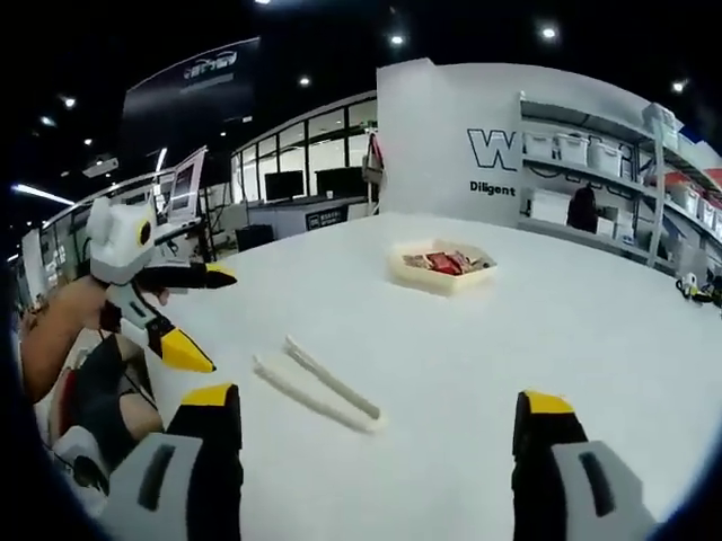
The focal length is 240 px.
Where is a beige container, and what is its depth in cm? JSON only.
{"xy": [430, 281], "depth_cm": 38.7}
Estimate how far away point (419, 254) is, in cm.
50.8
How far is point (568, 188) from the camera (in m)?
1.708
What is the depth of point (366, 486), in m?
0.121
